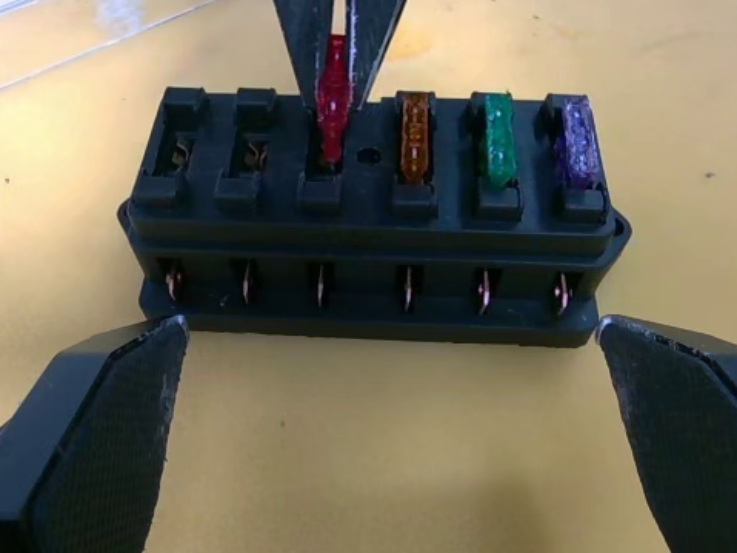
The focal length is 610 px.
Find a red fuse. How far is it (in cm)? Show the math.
Position in the image: (331, 94)
Edge pixels: (328, 164), (338, 35)
Size in the image = sqrt((338 - 328)**2 + (164 - 35)**2) = 129 px
True size ~ 2.4 cm
Distance from the camera = focal length * true size / size in the image = 610 * 2.4 / 129 = 11.3 cm
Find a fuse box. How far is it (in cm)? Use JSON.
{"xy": [373, 213], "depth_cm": 11.5}
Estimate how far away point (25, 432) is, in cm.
6.2
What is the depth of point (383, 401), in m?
0.13
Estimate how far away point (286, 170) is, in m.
0.12
